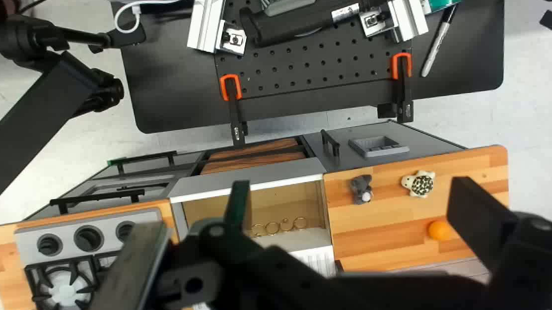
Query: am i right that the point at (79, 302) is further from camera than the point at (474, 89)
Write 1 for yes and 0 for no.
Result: 1
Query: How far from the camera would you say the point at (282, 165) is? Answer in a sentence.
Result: It's about 91.3 centimetres away.
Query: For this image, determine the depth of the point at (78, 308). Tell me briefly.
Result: About 78.0 centimetres from the camera.
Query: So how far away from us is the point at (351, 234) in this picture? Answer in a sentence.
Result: It's about 79.4 centimetres away.
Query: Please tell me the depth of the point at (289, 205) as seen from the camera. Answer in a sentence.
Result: I'd say 87.4 centimetres.
